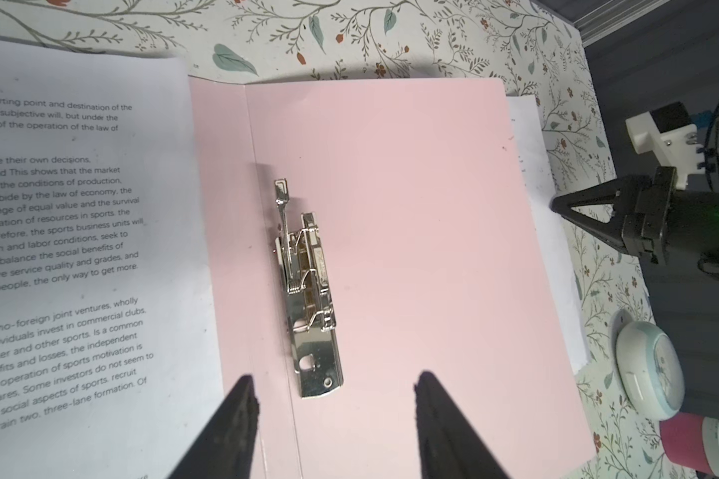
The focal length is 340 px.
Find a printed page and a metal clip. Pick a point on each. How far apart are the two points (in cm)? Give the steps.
Printed page: at (40, 371), depth: about 15.3 cm
Metal clip: at (310, 309), depth: about 21.3 cm
Offset across the image: about 11.9 cm
Depth offset = 21.3 - 15.3 = 6.0 cm
Total distance = sqrt(offset across the image^2 + depth offset^2) = sqrt(11.9^2 + 6.0^2) = 13.3 cm
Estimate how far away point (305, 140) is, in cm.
24.9
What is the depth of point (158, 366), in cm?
17.5
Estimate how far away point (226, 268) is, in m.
0.205
